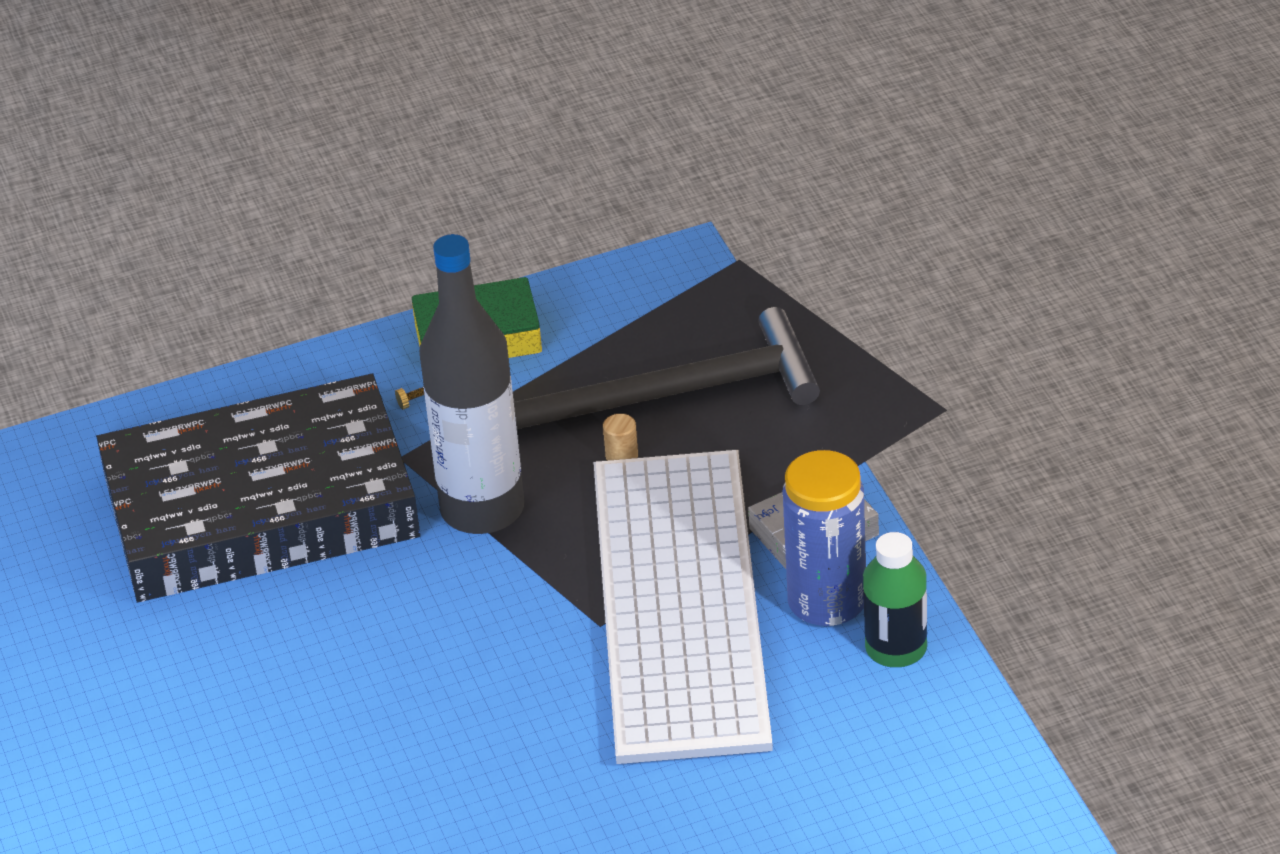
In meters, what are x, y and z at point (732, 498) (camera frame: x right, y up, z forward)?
(0.082, -0.063, 3.446)

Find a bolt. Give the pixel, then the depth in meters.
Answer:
(408,396), 3.580 meters

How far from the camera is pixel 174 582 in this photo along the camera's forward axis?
341.4 cm

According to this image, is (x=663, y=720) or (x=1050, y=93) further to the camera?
(x=1050, y=93)

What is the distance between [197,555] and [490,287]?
1.394ft

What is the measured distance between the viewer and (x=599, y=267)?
12.192 ft

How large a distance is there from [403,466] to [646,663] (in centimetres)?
30.9

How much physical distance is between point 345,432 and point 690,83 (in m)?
1.681

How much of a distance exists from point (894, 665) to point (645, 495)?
0.966 feet

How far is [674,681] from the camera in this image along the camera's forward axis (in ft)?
10.782

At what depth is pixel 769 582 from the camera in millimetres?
3391

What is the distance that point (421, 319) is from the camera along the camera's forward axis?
3621mm

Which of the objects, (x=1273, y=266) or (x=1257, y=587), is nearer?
(x=1257, y=587)

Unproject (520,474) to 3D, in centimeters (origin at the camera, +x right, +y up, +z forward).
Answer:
(-10.6, -4.2, 345.4)

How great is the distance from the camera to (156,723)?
10.861 feet

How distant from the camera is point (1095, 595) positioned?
4.348 meters

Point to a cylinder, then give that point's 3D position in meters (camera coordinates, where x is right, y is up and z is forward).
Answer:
(620, 437), at (-0.017, -0.009, 3.484)

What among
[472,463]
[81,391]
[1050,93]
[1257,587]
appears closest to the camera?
[472,463]

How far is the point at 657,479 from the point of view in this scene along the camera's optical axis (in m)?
3.470
